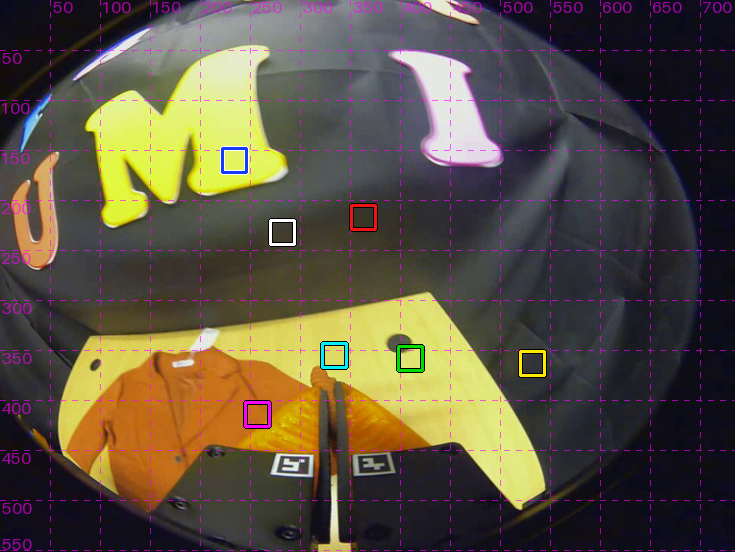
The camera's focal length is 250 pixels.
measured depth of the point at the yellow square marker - 0.64 metres
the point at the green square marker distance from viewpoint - 0.46 metres
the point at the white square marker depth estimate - 0.39 metres
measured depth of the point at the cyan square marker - 0.47 metres
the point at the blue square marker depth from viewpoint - 0.28 metres
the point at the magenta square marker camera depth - 0.33 metres
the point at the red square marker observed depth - 0.41 metres
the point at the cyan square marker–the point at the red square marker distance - 0.31 metres
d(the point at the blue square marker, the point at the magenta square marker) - 0.47 metres
